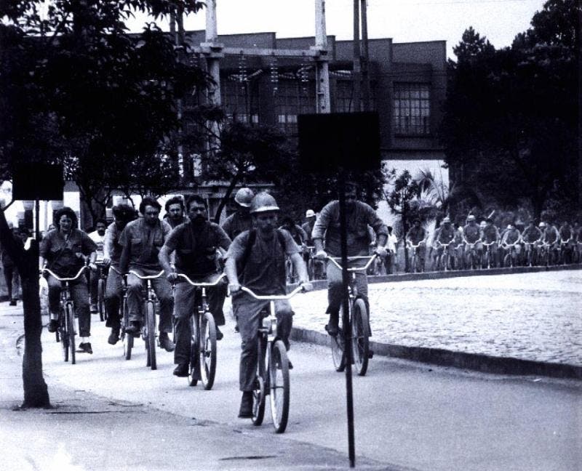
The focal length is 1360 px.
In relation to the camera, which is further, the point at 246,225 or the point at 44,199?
the point at 246,225

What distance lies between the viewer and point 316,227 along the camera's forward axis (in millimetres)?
13547

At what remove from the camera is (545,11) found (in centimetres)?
1140

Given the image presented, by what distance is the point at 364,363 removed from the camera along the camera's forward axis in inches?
500

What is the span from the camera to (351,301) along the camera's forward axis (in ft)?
43.0

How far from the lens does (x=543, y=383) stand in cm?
1137

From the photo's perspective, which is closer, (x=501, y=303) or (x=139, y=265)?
(x=139, y=265)

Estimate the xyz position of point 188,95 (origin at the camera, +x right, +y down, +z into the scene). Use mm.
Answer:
(-902, -1227, 11898)

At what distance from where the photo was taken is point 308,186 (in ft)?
134

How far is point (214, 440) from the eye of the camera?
9211mm

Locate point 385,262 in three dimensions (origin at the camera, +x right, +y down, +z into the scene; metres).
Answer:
(2.50, 0.72, 35.75)

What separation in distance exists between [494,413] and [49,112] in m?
4.49

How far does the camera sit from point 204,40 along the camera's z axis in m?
52.5

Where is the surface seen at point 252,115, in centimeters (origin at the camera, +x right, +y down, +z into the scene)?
(-177, -543, 6166)

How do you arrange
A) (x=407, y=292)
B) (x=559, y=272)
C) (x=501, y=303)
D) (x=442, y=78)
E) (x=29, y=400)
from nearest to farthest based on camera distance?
(x=29, y=400), (x=501, y=303), (x=407, y=292), (x=559, y=272), (x=442, y=78)

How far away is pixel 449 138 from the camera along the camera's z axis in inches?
1932

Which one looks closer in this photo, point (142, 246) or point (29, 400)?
point (29, 400)

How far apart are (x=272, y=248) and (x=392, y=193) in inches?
1348

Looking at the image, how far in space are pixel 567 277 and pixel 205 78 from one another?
2344cm

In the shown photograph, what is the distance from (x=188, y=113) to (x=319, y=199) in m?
7.19

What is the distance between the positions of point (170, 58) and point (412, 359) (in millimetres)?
4468

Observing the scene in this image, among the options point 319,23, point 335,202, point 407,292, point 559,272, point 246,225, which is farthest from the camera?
point 319,23

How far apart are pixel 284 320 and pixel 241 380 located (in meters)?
0.56
